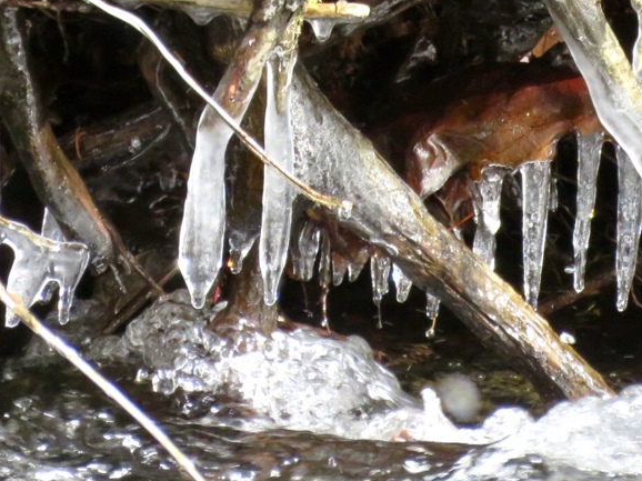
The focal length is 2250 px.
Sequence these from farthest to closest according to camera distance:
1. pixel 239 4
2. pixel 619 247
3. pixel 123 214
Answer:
pixel 123 214, pixel 619 247, pixel 239 4

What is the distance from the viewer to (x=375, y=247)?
5753 millimetres

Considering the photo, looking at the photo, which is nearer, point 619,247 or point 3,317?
point 619,247

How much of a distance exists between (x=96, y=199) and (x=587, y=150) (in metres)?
1.96

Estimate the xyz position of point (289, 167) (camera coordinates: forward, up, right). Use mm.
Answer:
(5170, 168, -72)

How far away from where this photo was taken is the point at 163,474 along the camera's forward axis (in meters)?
5.38

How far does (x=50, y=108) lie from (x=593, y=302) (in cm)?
259

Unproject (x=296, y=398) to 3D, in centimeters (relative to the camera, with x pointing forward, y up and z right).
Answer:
(654, -46, -7)

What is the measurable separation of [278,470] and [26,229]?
4.89 feet

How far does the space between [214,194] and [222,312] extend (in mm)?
1596

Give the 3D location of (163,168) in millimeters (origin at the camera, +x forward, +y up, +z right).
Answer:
(7655, 244, -532)

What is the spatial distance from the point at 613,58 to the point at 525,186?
4.60ft

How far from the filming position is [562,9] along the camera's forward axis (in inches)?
195

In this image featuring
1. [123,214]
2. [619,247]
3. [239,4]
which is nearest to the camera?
[239,4]

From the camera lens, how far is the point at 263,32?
4765 millimetres

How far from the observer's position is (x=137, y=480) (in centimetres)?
534

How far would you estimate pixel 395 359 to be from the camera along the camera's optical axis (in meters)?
8.05

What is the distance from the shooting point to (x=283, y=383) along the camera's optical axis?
6.55m

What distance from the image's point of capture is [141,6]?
5487mm

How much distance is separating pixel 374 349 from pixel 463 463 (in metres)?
2.95

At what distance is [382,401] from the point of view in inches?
271

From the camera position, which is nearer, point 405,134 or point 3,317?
point 405,134

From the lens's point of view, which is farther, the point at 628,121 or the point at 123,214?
the point at 123,214
